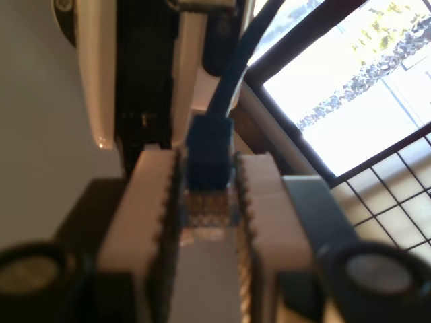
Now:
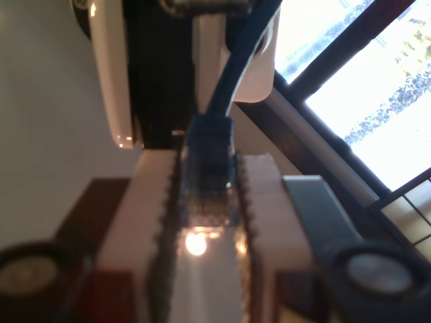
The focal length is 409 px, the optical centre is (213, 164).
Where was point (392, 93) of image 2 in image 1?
[346, 81]
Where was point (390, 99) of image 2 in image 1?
[344, 87]
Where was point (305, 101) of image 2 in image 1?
[263, 85]
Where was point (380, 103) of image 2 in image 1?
[334, 90]
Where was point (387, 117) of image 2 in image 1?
[340, 104]
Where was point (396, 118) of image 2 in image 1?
[348, 105]
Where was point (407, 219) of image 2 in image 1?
[348, 203]
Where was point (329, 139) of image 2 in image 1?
[283, 124]
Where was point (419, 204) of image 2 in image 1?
[360, 189]
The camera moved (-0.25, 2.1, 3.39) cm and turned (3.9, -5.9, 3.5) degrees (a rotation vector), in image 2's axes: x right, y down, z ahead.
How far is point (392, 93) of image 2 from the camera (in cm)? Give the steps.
In image 1: (346, 81)
Lens distortion: small
With the camera's turn undone = (346, 81) rotated by (-3.9, 5.9, -3.5) degrees = (388, 98)
Parallax in y = 98 − 93 = 5 px, too small to triangulate
Estimated depth ≈ 240.4 cm
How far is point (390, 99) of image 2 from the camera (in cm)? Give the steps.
In image 1: (344, 87)
Lens distortion: small
With the camera's turn undone = (344, 87) rotated by (-3.9, 5.9, -3.5) degrees = (386, 104)
Parallax in y = 104 − 99 = 5 px, too small to triangulate
Estimated depth ≈ 239.4 cm
